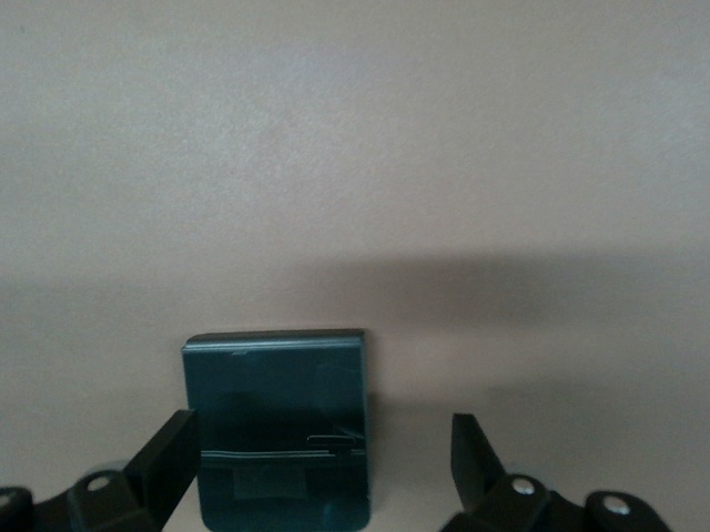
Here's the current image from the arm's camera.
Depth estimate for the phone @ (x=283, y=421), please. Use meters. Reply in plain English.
From the viewpoint of this photo, the phone @ (x=283, y=421) is 0.17 m away.
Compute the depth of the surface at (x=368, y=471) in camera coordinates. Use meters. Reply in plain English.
The distance from the camera to the surface at (x=368, y=471) is 0.17 m.
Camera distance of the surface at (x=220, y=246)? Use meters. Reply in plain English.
The distance from the camera to the surface at (x=220, y=246) is 0.18 m.
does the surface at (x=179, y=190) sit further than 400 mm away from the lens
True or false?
False
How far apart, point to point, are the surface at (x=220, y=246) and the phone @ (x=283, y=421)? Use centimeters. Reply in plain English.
The distance from the surface at (x=220, y=246) to the phone @ (x=283, y=421) is 7 cm.
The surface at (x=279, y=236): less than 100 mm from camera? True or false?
False
